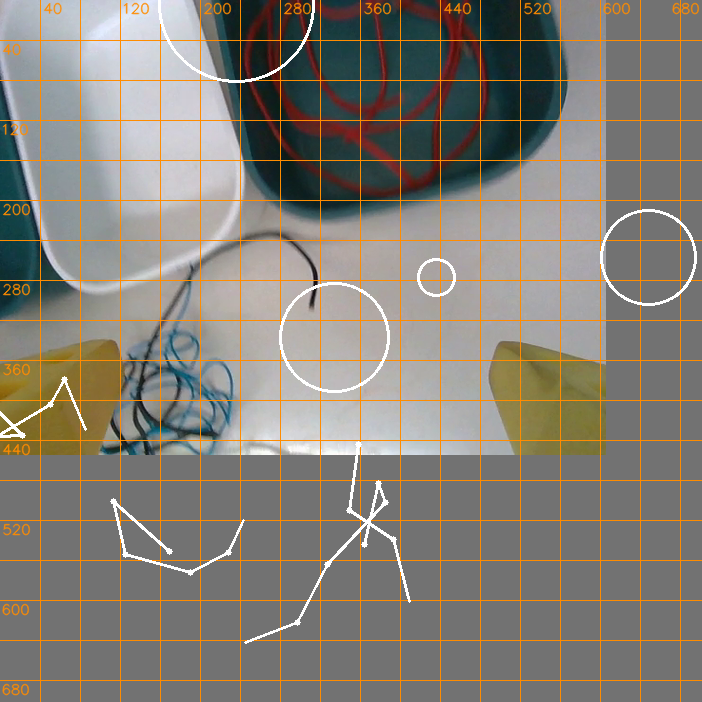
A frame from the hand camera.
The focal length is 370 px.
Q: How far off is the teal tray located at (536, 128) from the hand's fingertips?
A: About 156 mm.
